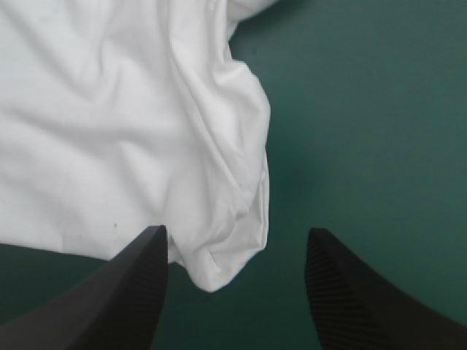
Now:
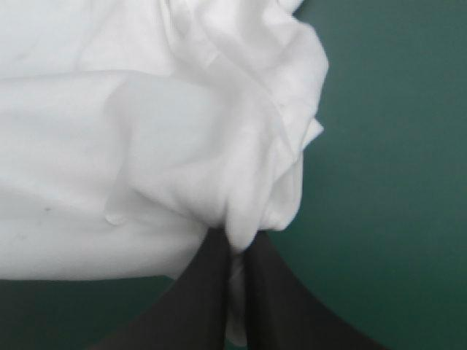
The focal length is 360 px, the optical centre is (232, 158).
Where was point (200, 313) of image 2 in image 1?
on the gripper
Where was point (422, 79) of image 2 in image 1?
[386, 164]
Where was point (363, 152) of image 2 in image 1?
[327, 229]
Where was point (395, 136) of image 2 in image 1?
[359, 216]
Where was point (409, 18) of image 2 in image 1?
[376, 106]
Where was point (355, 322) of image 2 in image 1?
out of view
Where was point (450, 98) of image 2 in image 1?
[413, 184]
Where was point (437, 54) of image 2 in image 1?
[402, 142]
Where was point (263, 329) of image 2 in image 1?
on the gripper
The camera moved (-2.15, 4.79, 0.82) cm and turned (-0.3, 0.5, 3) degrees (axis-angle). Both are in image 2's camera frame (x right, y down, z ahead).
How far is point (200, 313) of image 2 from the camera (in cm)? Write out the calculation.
In image 1: it moves with the camera, so can't triangulate
Depth: about 7.1 cm
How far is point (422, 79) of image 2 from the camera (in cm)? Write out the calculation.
In image 1: (386, 164)
Lens distortion: small
Without the rotation = (386, 164) rotated by (0.3, -0.5, -3) degrees = (382, 154)
Shift in y = 154 - 79 = 75 px
Pixels from centre = 154 - 158 = -4 px
Depth = (focal length * move down - pixels from centre * move ahead) / shift = (360 * 4.79 - (-4) * 0.82) / 75 = (1724.4 - (-3.28)) / 75 = 1727.68 / 75 = 23.0 cm
